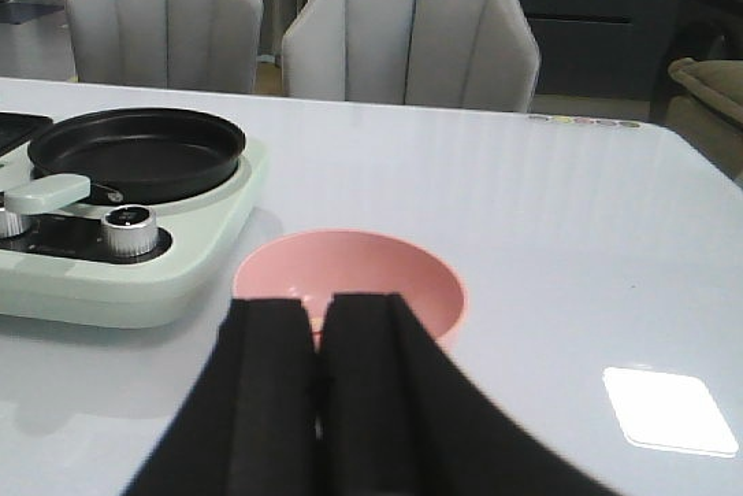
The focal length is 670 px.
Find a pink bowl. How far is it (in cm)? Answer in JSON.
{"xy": [309, 266], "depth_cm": 42.9}
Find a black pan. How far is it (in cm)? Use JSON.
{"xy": [151, 154], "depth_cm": 56.4}
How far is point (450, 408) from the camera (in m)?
0.08
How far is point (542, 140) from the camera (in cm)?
79.8
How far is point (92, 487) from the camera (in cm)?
32.2
